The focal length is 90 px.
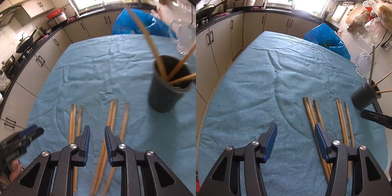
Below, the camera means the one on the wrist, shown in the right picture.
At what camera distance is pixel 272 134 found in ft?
0.300

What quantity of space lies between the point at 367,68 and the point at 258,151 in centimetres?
63.8

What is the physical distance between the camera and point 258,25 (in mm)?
1001

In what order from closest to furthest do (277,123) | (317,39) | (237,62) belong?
(277,123) → (237,62) → (317,39)

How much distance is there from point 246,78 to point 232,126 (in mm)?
124

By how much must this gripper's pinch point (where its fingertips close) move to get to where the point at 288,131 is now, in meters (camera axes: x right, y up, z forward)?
(-0.013, -0.027, 0.045)

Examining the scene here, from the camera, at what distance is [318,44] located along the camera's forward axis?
0.690 meters

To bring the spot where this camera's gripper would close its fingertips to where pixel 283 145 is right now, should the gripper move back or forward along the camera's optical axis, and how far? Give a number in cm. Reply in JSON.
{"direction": "forward", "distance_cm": 2.6}

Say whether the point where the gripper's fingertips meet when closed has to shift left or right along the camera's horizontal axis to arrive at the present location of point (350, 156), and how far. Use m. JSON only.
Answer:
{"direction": "right", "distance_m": 0.047}

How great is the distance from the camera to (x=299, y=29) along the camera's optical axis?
1.094m

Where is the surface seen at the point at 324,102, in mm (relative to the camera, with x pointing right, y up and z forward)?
(83, -11, 245)

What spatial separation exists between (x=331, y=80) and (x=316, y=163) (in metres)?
0.268

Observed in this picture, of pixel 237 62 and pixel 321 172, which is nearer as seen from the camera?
pixel 321 172

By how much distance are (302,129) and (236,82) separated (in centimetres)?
18.8

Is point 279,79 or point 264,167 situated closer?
point 264,167

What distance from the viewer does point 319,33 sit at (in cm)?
60.4

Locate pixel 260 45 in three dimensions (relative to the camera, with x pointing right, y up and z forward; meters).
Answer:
(-0.133, 0.205, 0.306)

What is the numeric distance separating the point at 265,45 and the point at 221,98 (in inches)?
10.43

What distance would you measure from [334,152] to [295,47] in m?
0.414

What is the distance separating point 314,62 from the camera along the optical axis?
34.2 cm

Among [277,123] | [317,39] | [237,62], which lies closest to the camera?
[277,123]

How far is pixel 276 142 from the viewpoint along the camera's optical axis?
0.155 m

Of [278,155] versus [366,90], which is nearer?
[278,155]

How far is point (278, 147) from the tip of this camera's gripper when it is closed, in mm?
64

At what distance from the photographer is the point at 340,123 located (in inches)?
8.80

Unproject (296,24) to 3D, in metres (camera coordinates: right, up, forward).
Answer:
(0.026, 1.072, 1.028)

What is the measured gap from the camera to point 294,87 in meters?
0.239
